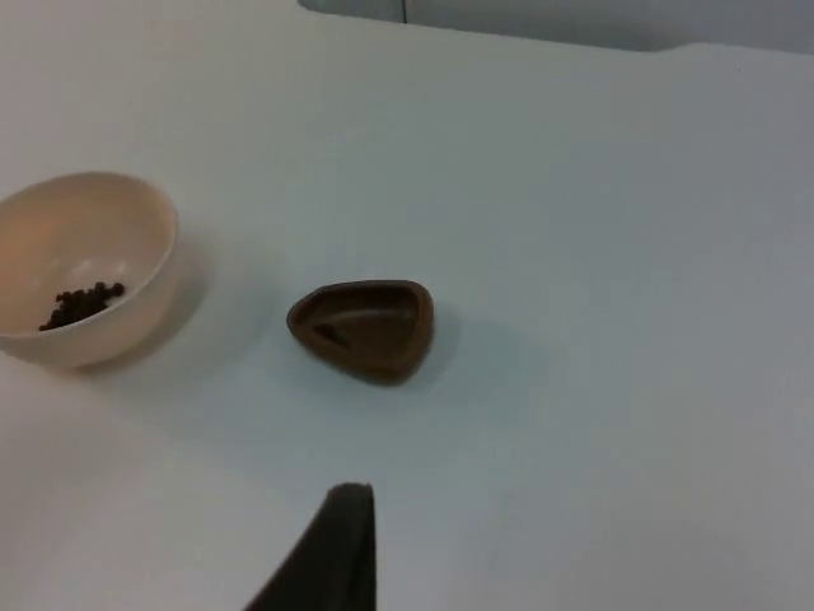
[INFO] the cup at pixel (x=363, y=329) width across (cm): 9.1
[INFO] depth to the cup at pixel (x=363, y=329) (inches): 19.6
